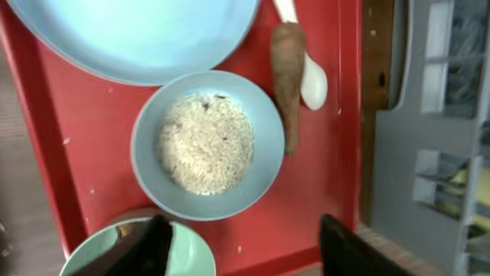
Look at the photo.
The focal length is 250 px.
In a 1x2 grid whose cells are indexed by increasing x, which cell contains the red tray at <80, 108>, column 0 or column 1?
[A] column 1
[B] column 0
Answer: B
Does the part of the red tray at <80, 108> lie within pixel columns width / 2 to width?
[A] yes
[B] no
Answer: B
